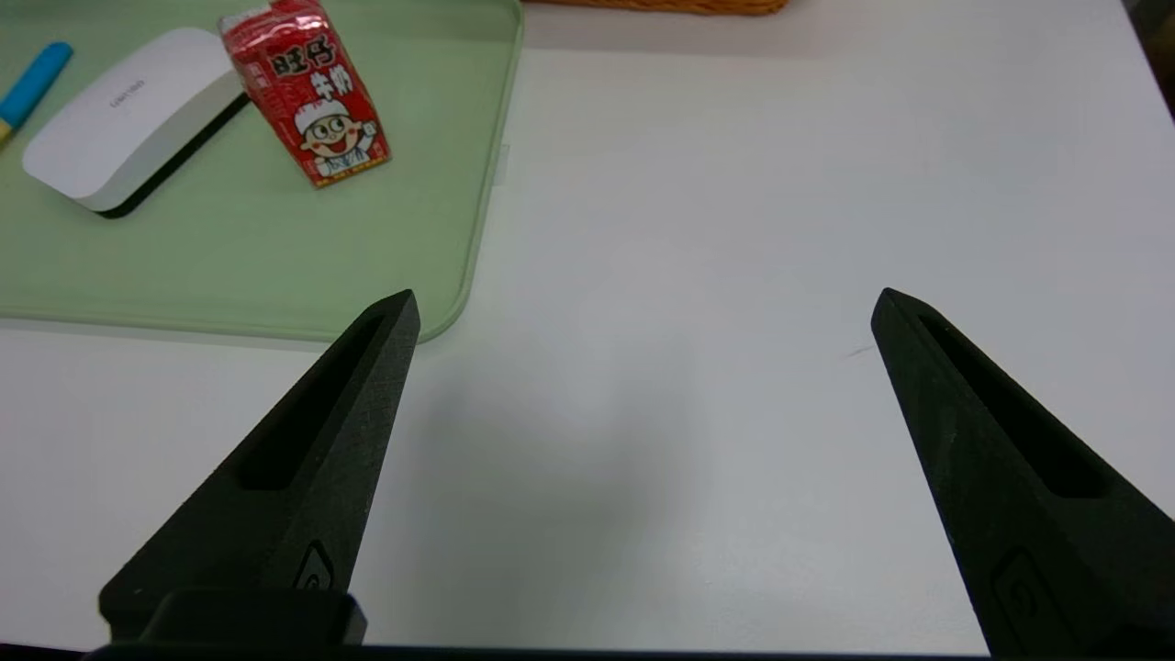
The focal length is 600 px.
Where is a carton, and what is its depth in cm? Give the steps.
Location: (308, 86)
Endpoints: (262, 113), (353, 65)
Span in pixels = sqrt((353 - 262)^2 + (113 - 65)^2) = 103 px
Physical span: about 5.0 cm
Depth = focal length * physical span / span in pixels = 600 * 5.0 / 103 = 29.1 cm
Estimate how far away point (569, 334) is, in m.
0.30
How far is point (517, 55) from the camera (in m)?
0.38
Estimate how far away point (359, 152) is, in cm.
33.1
